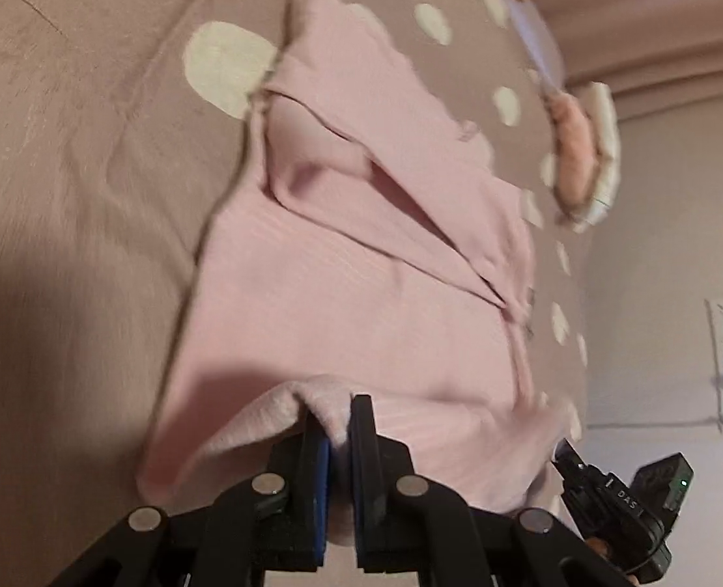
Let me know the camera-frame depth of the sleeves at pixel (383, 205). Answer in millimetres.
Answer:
about 263 mm
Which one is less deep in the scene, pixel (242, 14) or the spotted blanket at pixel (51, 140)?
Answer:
the spotted blanket at pixel (51, 140)
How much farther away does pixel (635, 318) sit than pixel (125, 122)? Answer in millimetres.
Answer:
about 972 mm
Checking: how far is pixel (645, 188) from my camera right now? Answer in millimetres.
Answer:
about 1240 mm
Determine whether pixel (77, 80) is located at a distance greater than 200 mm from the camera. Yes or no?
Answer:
no
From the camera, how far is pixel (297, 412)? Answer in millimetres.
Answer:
about 108 mm
